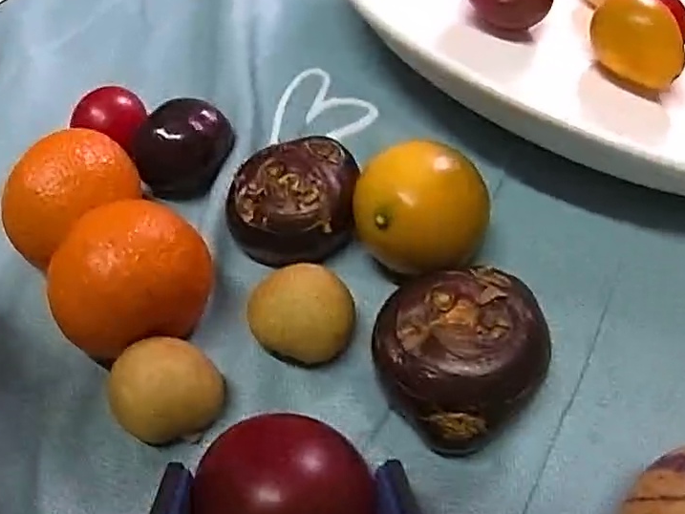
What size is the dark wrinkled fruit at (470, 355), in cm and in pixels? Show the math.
Physical span ~ 4.1 cm
Edges: (406, 284), (518, 408)
Apparent span = sqrt((518 - 406)**2 + (408 - 284)**2) = 167 px
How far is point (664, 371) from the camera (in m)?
0.141
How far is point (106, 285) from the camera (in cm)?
13.8
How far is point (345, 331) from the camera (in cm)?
15.1
